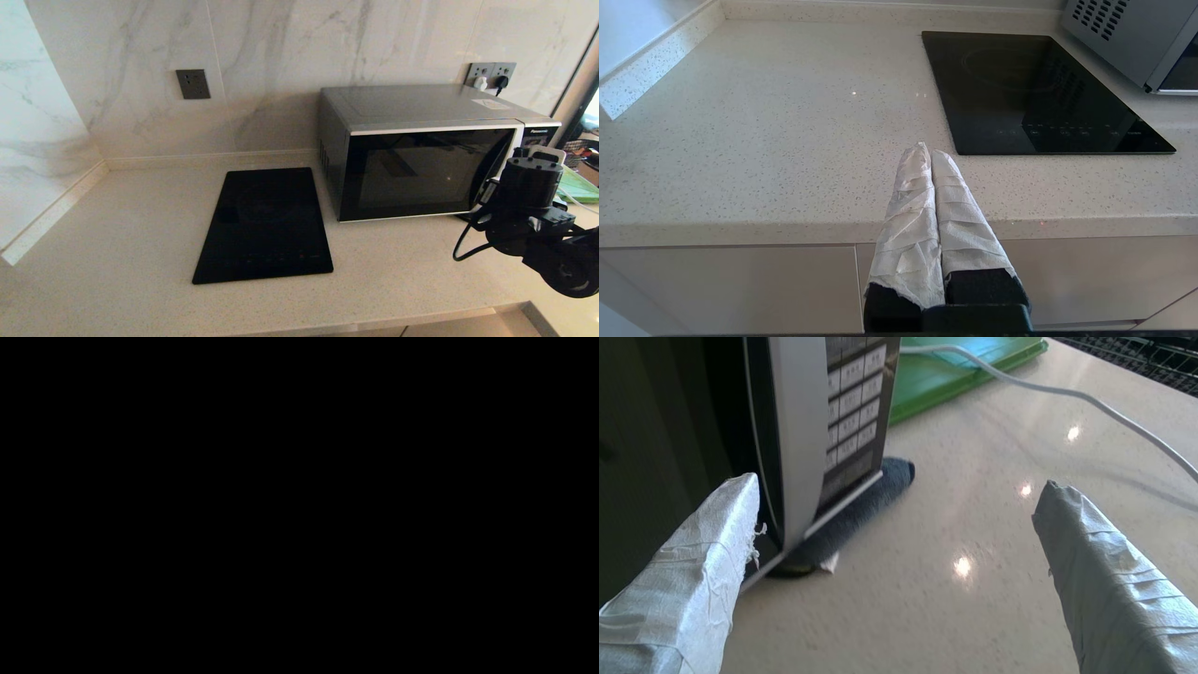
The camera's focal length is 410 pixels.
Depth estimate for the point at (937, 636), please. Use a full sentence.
The camera's distance to the point at (937, 636) comes out to 30.5 centimetres.
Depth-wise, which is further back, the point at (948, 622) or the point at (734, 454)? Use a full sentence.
Of the point at (948, 622) and the point at (734, 454), the one farther from the camera is the point at (948, 622).
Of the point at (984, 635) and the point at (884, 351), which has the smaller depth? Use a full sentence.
Of the point at (984, 635) and the point at (884, 351), nearest the camera position is the point at (884, 351).
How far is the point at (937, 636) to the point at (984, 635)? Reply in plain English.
Straight-line distance, the point at (937, 636) to the point at (984, 635): 3.6 centimetres.
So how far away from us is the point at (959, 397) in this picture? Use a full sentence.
The point at (959, 397) sits 52.4 centimetres from the camera.
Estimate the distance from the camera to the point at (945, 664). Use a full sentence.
The point at (945, 664) appears at a camera distance of 29.1 centimetres.
